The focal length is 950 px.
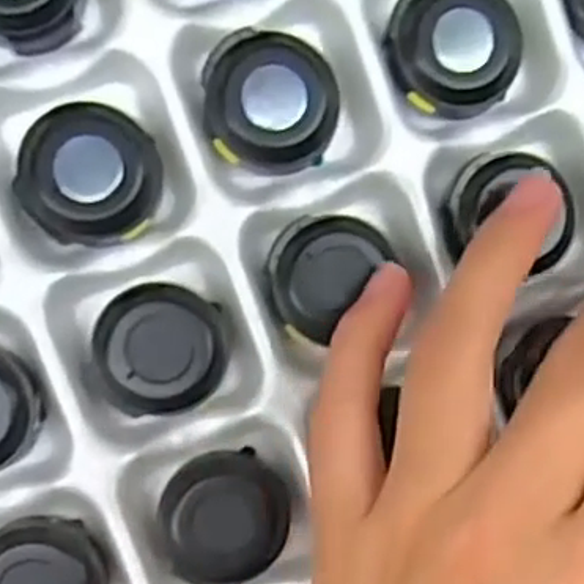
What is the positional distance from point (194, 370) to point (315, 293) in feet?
0.106

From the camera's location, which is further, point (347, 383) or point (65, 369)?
point (65, 369)

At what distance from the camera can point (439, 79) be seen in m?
0.222

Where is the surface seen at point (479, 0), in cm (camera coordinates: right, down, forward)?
(4.3, -6.6, 22.4)

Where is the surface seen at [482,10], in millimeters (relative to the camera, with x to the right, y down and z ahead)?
(44, -64, 223)

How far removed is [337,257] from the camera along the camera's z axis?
0.219 m

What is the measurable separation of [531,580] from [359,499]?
0.043 m

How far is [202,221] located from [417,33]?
0.213ft

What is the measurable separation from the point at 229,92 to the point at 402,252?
53 mm

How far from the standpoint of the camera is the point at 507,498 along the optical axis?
163mm

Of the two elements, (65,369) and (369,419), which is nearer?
(369,419)

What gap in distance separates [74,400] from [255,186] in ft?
0.212

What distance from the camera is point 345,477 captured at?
18.6cm

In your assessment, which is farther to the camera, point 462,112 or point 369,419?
point 462,112

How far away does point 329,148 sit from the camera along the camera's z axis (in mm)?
230

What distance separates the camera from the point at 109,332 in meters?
0.216

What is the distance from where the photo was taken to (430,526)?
0.169 meters

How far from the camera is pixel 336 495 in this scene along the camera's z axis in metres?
0.185

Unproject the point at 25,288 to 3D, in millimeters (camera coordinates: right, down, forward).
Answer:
(-57, 0, 213)

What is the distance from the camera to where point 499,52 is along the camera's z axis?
0.223m

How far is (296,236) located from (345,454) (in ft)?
0.183
